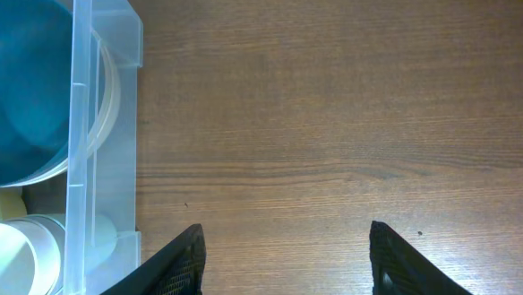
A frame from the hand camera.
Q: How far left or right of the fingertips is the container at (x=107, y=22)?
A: Just about 17.4 cm to the left.
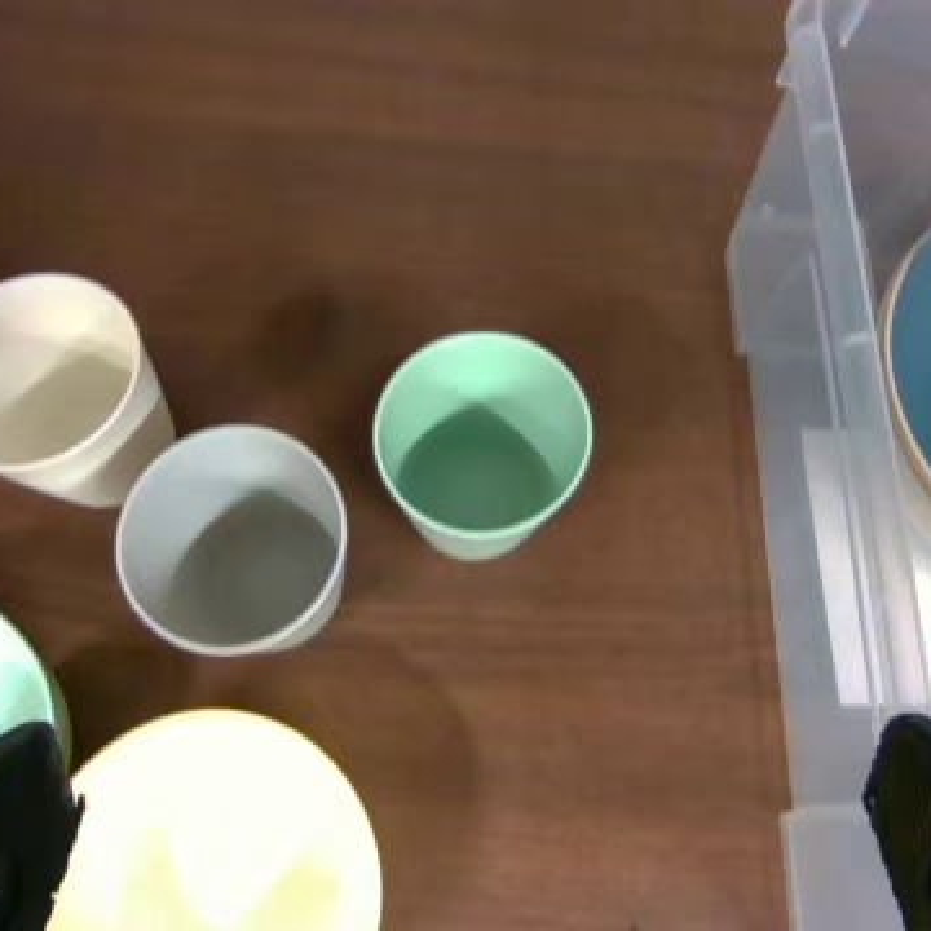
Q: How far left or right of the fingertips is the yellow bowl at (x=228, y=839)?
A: Just about 9.8 cm to the left.
